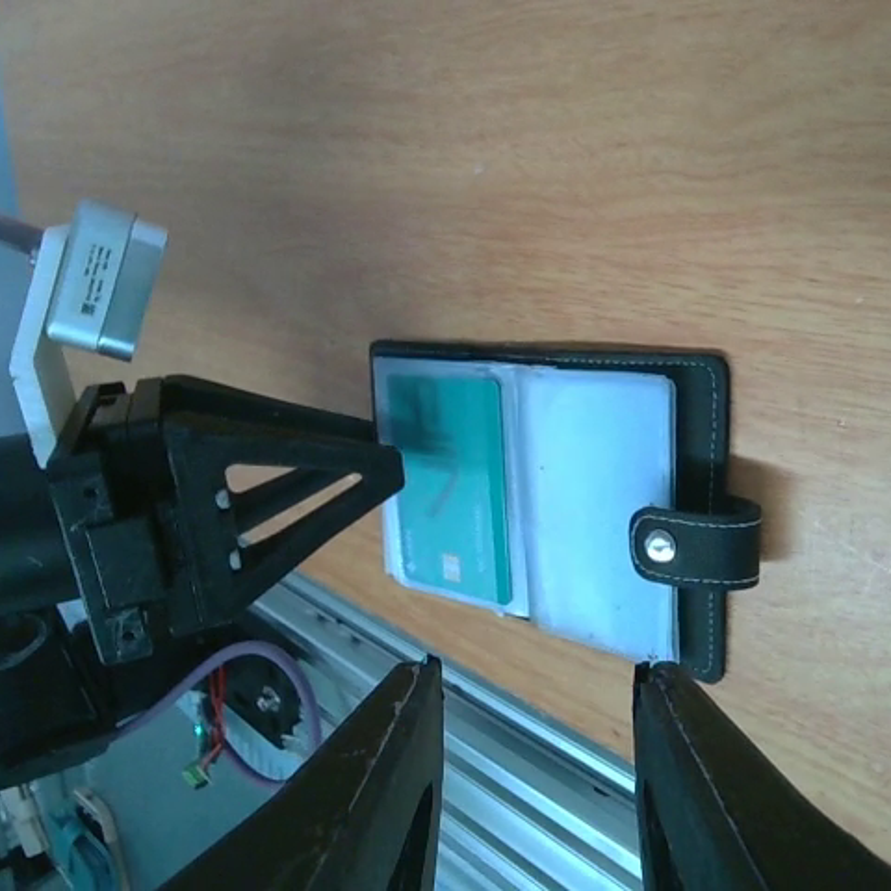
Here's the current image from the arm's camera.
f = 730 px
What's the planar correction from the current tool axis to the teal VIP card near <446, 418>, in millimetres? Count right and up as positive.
[-34, -38]
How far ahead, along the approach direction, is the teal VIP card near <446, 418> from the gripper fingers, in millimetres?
175
